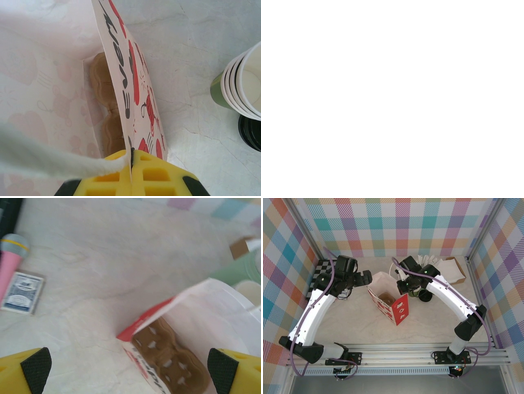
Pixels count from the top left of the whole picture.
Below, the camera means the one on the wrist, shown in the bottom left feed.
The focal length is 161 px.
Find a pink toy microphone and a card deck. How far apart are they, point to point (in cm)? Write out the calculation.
Pink toy microphone: at (10, 259), depth ≈ 35.6 cm
Card deck: at (22, 291), depth ≈ 36.1 cm
Offset in the image plane ≈ 7.7 cm
Depth offset = 36.1 - 35.6 = 0.5 cm
Distance = √(offset in the image plane² + depth offset²) = √(7.7² + 0.5²) = 7.7 cm
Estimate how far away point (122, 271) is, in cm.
44.9
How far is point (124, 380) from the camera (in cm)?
37.9
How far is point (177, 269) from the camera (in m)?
0.492
